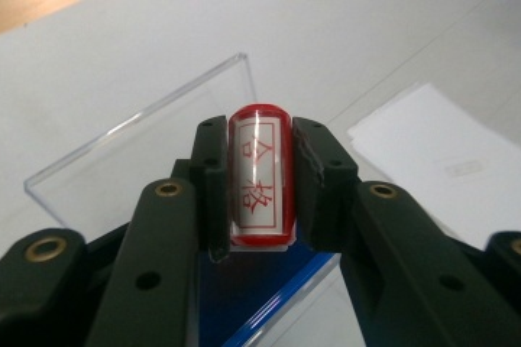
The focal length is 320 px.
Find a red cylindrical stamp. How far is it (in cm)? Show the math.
Pixel: (259, 125)
Edge pixels: (258, 104), (264, 246)
Size in pixels = sqrt((264 - 258)^2 + (246 - 104)^2) = 142 px
Actual size: about 4.7 cm
Distance from the camera = focal length * actual size / size in pixels = 320 * 4.7 / 142 = 10.6 cm
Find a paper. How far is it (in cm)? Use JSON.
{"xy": [472, 177], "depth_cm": 25.3}
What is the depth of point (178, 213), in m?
0.071
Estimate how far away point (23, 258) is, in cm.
5.9
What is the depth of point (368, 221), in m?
0.071
